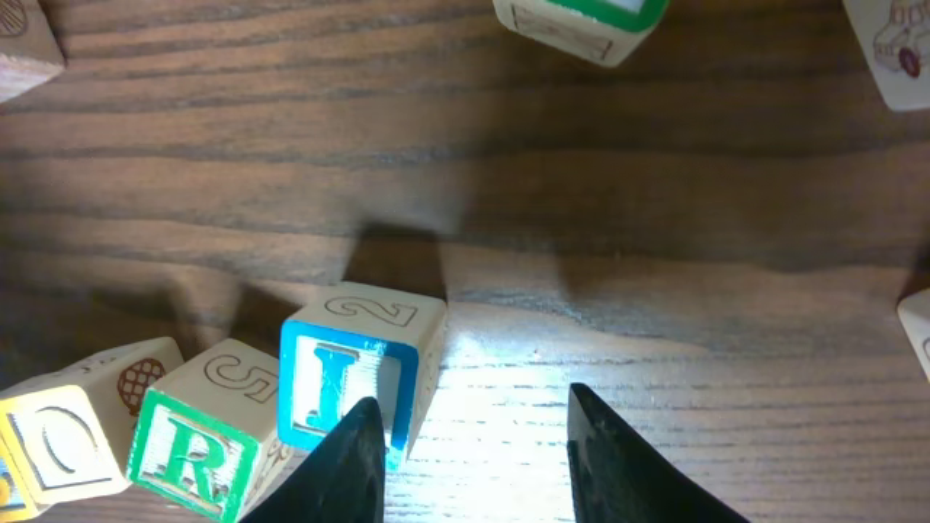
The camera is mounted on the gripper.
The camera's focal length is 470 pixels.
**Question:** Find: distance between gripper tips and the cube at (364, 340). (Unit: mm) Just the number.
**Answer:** 27

